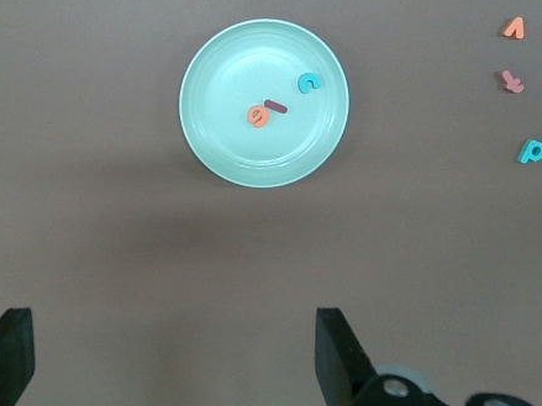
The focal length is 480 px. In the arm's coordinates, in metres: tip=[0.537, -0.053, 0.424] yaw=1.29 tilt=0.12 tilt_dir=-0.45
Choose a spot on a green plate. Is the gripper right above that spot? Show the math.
Green plate: pixel (229, 75)
Going straight down, the gripper lands at: (204, 116)
Offset right in the picture ≈ 0.029 m
Offset up in the picture ≈ 0.048 m
Picture right, in the arm's axes = (cos(yaw), sin(yaw)) = (cos(1.29), sin(1.29)) = (0.277, 0.961)
Picture up, in the arm's axes = (-sin(yaw), cos(yaw)) = (-0.961, 0.277)
Move = offset right * picture right + offset up * picture up = 0.029 * (0.277, 0.961) + 0.048 * (-0.961, 0.277) = (-0.038, 0.041) m
New position = tip + move = (0.537, -0.053) + (-0.038, 0.041) = (0.499, -0.012) m
Distance to move = sqrt((-0.038)^2 + 0.041^2) = 0.056 m
Lined up (within 0.02 m)? 0.056 >= 0.02, so no
